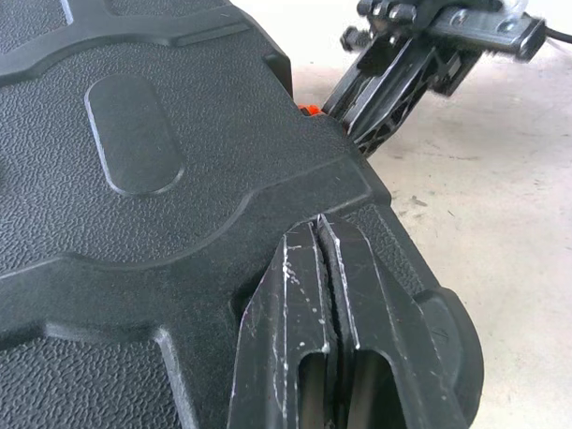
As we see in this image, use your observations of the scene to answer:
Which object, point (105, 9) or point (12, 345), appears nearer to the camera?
point (12, 345)

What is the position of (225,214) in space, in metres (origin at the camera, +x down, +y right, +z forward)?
(0.000, -0.017, 0.106)

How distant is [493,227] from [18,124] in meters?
0.189

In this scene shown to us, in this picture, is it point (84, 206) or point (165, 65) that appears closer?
point (84, 206)

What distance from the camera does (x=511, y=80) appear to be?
0.737 ft

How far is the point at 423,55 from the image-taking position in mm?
157

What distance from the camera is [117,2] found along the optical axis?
159mm

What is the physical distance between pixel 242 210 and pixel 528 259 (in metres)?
0.127

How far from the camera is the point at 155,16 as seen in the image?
6.09 inches

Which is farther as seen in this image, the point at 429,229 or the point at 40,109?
the point at 429,229

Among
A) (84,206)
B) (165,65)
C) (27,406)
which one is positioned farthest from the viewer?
(165,65)

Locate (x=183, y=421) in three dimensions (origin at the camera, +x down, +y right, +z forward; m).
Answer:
(0.043, -0.021, 0.076)

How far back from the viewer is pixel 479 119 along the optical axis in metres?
0.204

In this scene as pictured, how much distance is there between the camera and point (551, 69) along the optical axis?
0.764 feet

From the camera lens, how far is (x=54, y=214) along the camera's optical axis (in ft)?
0.331

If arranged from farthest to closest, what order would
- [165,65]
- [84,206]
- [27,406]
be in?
1. [165,65]
2. [84,206]
3. [27,406]

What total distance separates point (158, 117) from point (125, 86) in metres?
0.020

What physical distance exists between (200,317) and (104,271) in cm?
2.7

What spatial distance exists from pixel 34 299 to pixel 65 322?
0.033 ft

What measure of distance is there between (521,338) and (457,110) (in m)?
0.126

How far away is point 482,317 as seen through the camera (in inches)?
5.57

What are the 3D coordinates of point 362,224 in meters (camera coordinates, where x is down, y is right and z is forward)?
(0.003, 0.024, 0.114)

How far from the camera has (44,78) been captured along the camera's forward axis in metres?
0.132
